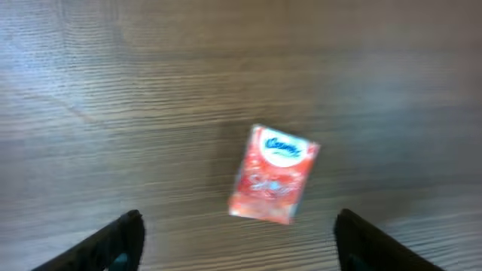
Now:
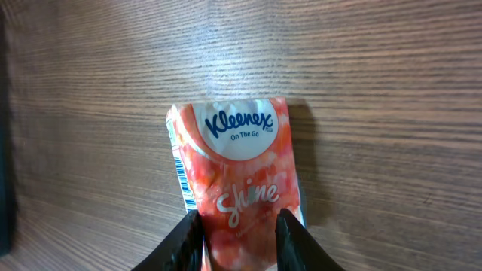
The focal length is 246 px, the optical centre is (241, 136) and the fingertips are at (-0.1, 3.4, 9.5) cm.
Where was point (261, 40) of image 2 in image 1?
[116, 66]
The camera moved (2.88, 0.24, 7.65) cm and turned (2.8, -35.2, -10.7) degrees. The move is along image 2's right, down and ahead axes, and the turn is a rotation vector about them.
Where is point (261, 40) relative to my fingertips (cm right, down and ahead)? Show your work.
Same point in image 1: (116, 66)
Lens distortion: small
With the camera's turn undone = (116, 66) rotated by (-2.8, 35.2, 10.7) degrees = (289, 78)
Disparity in y = 78 - 40 = 38 px
Pixels from centre = 78 - 136 = -58 px
Depth = (focal length × move down - pixels from centre × move ahead) / disparity = (246 × 0.24 - (-58) × 7.65) / 38 = (59.04 - (-443.7)) / 38 = 502.74 / 38 = 13.2 cm
Right of the camera = (x - centre x) × depth / focal length = (261 - 241) × 13.2 / 246 = 1.1 cm
Down from the camera = (y - centre y) × depth / focal length = (40 - 136) × 13.2 / 246 = -5.2 cm
From the fingertips = (right, down, depth) - fingertips = (1.1, -5.2, 13.2) - (-0.1, 3.4, 9.5) = (1.2, -8.6, 3.7) cm
Between the fingers? no
